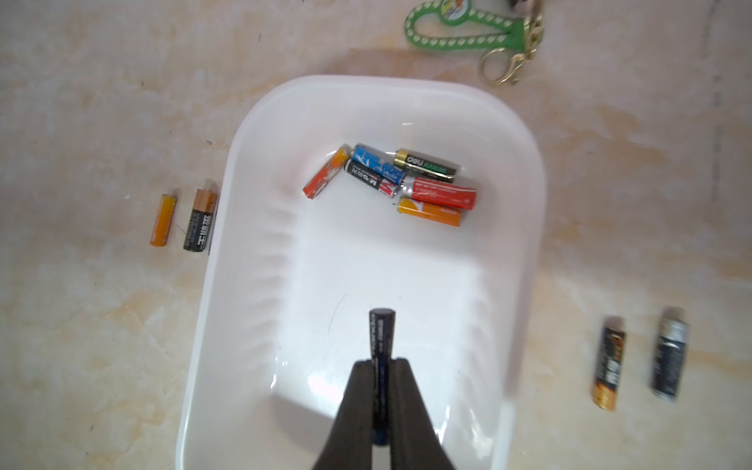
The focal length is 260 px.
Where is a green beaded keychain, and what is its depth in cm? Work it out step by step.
Position in the image: (518, 36)
Edges: (411, 42), (539, 42)
Span in pixels = 539 − 411 = 128 px
Actual span ≈ 8.7 cm
Depth = focal length × actual span ÷ span in pixels = 260 × 8.7 ÷ 128 = 17.7 cm
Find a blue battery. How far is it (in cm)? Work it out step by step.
Position in the image: (364, 155)
Edges: (353, 149), (403, 178)
Span in pixels = √((403 − 353)² + (178 − 149)²) = 58 px
Actual span ≈ 4.2 cm
Depth = focal length × actual span ÷ span in pixels = 260 × 4.2 ÷ 58 = 18.8 cm
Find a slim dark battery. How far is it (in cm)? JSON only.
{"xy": [197, 234], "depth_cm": 21.9}
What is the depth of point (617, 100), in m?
0.17
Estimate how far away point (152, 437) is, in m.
0.23
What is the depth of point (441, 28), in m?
0.20
